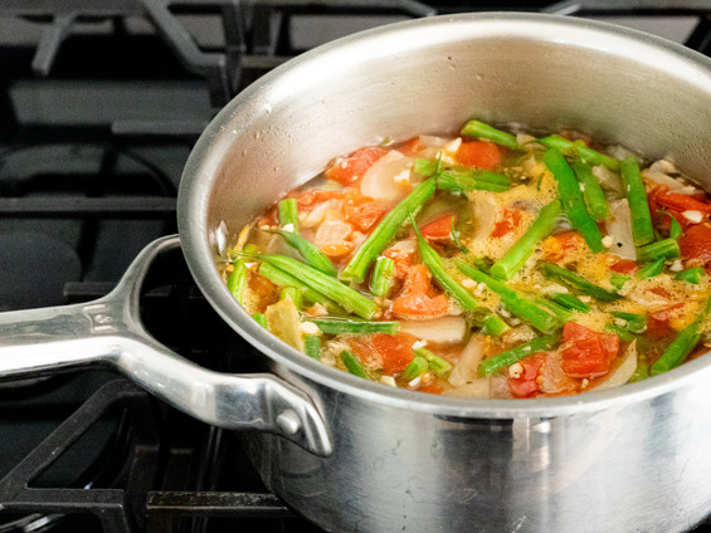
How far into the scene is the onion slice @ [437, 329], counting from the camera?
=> 20.5 inches.
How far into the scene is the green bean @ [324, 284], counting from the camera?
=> 20.9 inches.
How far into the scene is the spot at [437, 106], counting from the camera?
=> 23.6 inches.
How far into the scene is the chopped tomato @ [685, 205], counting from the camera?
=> 22.6 inches.
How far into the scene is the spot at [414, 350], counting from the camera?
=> 20.2 inches.
